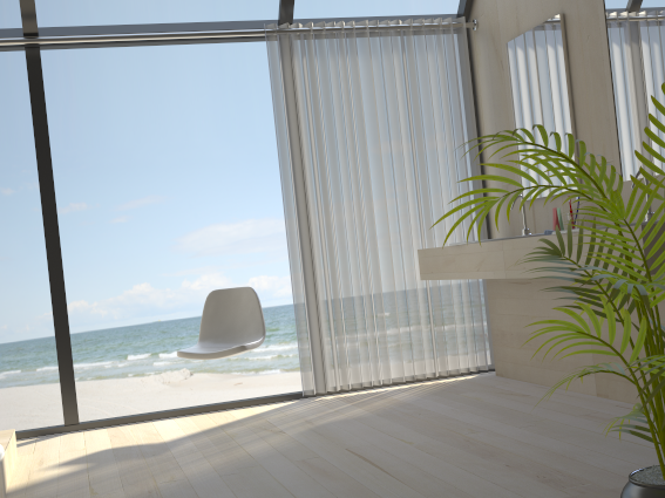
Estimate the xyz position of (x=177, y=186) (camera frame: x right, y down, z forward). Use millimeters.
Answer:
(-2343, -944, 15926)

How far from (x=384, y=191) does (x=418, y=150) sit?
34 cm

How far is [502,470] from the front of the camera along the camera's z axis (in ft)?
11.4

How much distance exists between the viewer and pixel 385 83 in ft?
19.6

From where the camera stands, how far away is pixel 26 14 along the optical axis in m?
5.50

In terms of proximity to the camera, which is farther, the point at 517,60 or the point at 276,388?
the point at 276,388

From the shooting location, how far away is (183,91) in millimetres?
15977

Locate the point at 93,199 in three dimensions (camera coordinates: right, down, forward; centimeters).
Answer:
(-356, -73, 1569)

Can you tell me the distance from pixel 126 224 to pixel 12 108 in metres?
2.33

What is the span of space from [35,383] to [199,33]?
1080cm

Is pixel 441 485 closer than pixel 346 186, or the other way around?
pixel 441 485

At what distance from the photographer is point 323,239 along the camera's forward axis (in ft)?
19.2

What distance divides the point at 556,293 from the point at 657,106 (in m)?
3.07

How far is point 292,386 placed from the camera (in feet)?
52.6

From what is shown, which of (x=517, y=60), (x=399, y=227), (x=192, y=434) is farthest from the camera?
(x=399, y=227)

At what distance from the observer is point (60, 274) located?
18.3 feet

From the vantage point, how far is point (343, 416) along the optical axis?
506 cm

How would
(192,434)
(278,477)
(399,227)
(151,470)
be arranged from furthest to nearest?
(399,227)
(192,434)
(151,470)
(278,477)

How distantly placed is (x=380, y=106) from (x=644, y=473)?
388cm

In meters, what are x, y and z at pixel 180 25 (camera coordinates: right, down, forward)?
(-0.84, -1.24, 5.81)

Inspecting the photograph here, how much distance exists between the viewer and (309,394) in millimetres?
5770

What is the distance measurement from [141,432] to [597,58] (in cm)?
288
